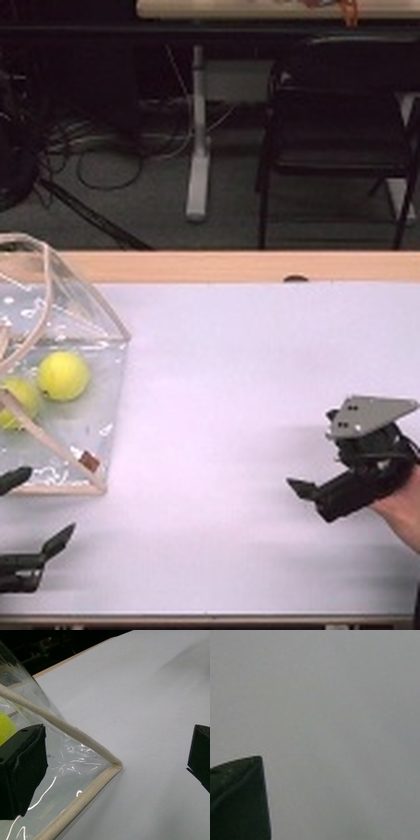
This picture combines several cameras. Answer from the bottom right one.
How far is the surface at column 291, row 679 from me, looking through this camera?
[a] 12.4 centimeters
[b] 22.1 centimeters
[b] 22.1 centimeters

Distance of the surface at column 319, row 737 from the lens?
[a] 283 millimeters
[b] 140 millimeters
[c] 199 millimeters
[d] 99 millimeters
[c] 199 millimeters

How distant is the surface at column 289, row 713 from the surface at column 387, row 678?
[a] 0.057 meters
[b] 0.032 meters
[a] 0.057 meters

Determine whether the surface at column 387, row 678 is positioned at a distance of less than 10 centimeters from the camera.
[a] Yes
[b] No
[b] No

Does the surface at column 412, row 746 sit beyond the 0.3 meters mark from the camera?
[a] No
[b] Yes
[a] No

